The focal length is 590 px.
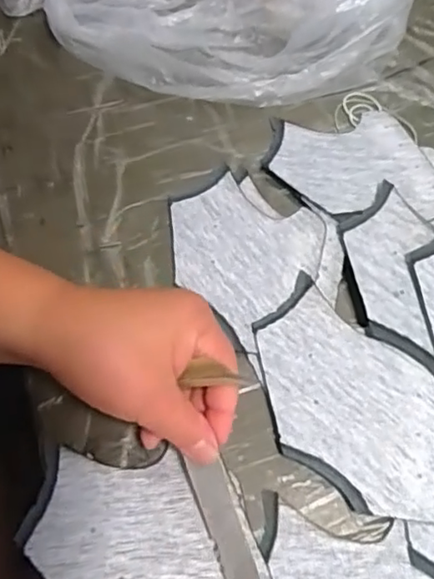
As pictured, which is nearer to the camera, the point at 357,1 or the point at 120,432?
the point at 120,432

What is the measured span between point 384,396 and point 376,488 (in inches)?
1.95

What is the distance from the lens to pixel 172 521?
0.353m

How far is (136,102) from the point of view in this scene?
46.5 centimetres

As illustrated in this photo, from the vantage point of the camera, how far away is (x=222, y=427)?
33.8 cm

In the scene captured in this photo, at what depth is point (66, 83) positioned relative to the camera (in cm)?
47.4

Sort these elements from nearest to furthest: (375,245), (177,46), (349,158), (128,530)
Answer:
1. (128,530)
2. (375,245)
3. (349,158)
4. (177,46)

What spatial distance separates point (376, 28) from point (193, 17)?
158 mm

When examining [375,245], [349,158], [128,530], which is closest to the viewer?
[128,530]

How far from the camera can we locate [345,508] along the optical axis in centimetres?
35.5

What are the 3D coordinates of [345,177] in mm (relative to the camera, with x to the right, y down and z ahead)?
(96, -85, 426)

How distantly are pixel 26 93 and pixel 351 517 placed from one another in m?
0.386

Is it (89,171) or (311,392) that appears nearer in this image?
(311,392)

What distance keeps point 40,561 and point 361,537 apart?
170 millimetres

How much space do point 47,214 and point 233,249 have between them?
5.41 inches

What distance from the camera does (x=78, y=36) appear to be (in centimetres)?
48.0

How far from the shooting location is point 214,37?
1.563 feet

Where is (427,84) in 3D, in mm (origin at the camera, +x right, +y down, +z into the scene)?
(175, -170, 461)

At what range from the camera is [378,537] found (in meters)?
0.349

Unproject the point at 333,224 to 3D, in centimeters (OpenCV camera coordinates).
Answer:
(8.2, -4.8, 40.9)

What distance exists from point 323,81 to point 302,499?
295 mm

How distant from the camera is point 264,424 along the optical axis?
18.51 inches

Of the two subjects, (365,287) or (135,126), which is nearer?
(365,287)
